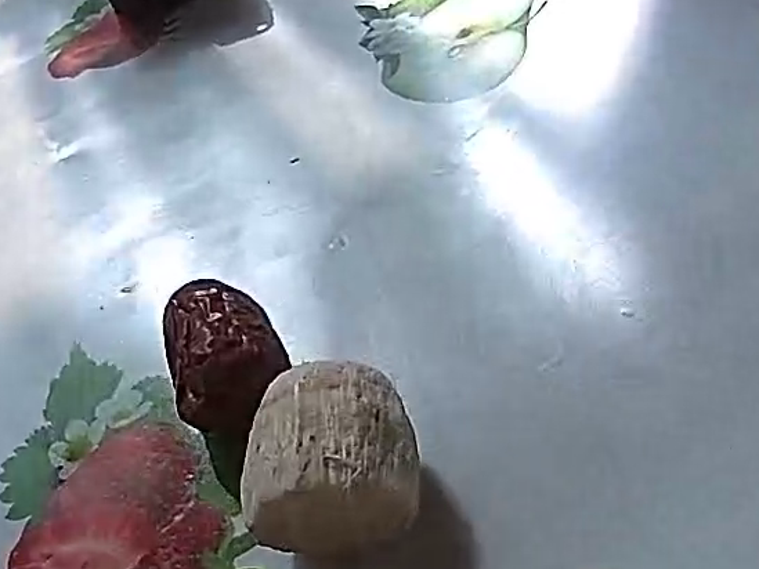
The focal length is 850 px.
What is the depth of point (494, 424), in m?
0.173
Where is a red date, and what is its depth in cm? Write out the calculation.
Pixel: (220, 350)
Edges: (178, 415), (250, 298)
Apparent size = √((250 − 178)² + (415 − 298)²) = 137 px
Actual size ≈ 3.0 cm
Distance = focal length × actual size ÷ apparent size = 850 × 3.0 ÷ 137 = 18.6 cm
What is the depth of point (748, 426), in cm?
14.6
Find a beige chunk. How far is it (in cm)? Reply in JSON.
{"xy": [331, 456], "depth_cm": 14.6}
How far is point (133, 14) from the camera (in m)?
0.355
